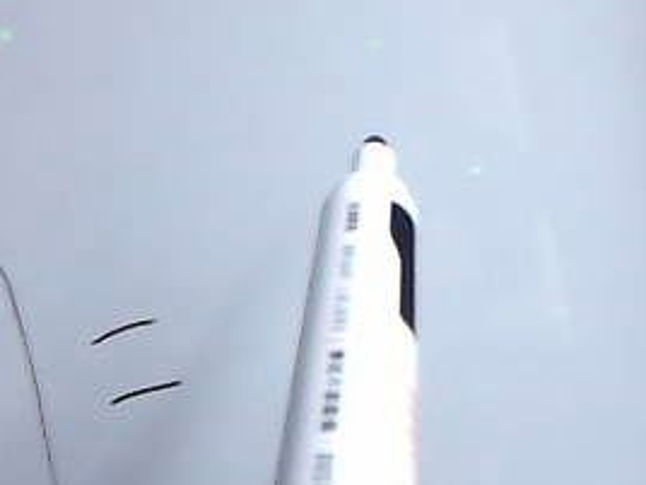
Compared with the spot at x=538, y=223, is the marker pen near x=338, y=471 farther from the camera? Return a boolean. false
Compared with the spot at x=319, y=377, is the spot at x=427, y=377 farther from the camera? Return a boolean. true
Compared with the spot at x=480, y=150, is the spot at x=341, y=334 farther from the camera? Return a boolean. false
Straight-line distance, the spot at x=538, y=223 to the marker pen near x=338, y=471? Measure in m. about 0.307 m
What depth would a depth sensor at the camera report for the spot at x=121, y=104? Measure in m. about 0.412 m
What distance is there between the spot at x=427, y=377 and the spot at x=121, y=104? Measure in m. about 0.157 m
